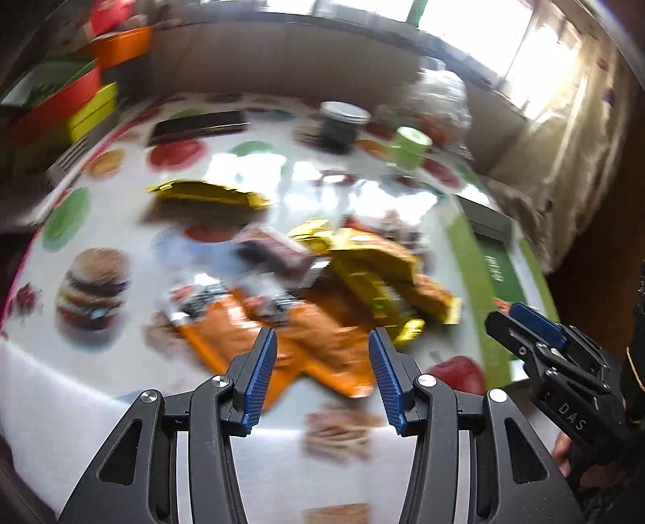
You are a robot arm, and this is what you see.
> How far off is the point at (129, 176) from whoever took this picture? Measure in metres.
The camera sees the point at (129, 176) at a depth of 0.230 m.
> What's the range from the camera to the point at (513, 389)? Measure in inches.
From where the picture was taken, the point at (513, 389) is about 7.0 in away.
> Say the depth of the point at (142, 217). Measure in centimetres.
In camera coordinates, the point at (142, 217) has a depth of 20.3 cm.
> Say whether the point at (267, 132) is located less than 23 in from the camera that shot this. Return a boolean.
true
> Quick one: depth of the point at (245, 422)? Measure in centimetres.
From where the picture was taken, the point at (245, 422) is about 6.5 cm away.
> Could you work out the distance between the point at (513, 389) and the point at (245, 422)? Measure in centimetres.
The estimated distance from the point at (245, 422) to the point at (513, 389) is 26.4 cm.
